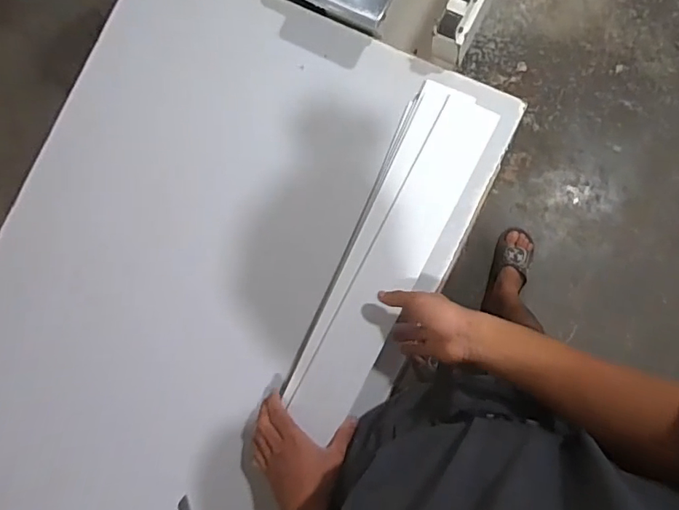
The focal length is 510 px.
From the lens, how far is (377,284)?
72.8 centimetres

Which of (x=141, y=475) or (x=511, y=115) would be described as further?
(x=141, y=475)

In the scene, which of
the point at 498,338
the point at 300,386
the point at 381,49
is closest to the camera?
the point at 498,338

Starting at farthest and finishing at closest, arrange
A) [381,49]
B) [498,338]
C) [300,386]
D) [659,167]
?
[659,167], [381,49], [300,386], [498,338]

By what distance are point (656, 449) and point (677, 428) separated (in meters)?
0.03

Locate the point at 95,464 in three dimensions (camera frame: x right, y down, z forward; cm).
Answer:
(-39.1, 33.9, 86.5)

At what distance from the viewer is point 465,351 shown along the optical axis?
58.5 cm

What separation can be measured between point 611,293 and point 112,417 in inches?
56.34

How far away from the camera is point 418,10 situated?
93.9 centimetres

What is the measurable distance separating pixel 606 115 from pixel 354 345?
1.36 m

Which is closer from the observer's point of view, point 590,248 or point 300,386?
point 300,386

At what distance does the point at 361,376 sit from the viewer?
0.71 meters

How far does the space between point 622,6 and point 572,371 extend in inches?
65.18

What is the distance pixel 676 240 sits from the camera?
1.55 metres

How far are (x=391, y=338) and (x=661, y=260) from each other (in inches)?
49.05

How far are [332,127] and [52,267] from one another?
20.03 inches

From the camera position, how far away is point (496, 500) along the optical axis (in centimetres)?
38.3

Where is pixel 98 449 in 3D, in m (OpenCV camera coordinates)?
(-0.387, 0.316, 0.867)

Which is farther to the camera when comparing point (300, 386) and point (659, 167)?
point (659, 167)

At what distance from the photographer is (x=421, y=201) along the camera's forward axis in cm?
73.3

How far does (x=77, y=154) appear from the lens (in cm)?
87.5

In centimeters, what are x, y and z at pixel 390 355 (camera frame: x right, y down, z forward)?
(7.8, 15.2, 76.4)

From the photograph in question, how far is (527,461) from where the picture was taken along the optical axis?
439 mm
